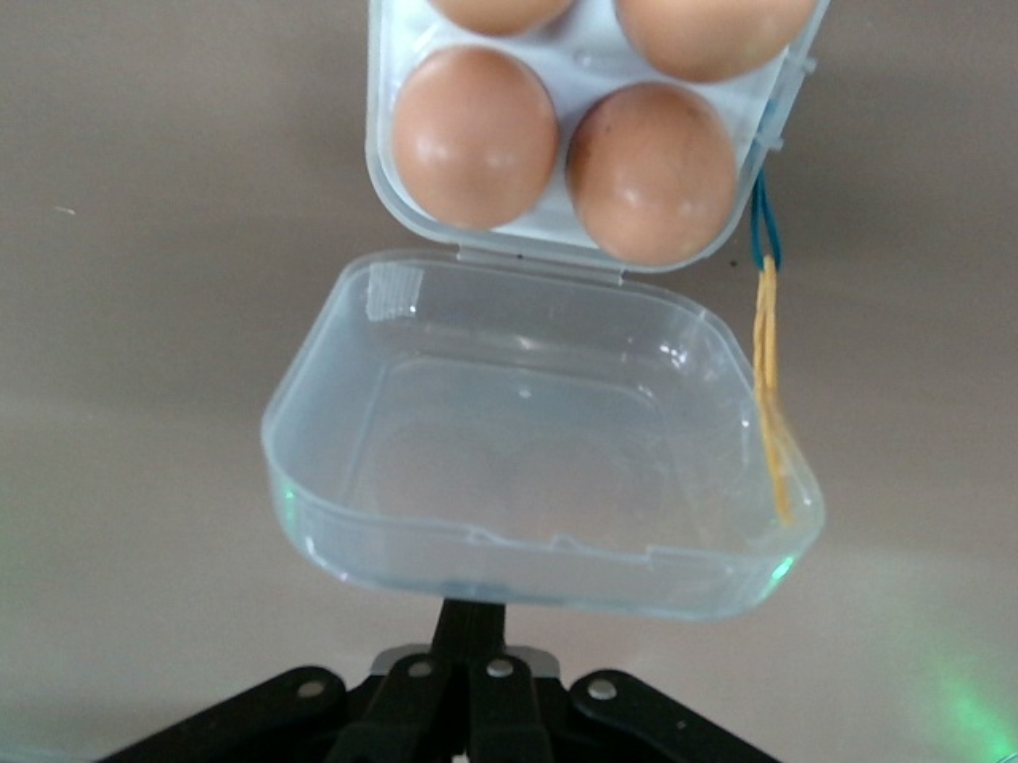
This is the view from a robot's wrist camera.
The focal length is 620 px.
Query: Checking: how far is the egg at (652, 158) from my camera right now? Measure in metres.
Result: 0.146
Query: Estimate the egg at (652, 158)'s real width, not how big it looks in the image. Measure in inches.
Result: 1.6
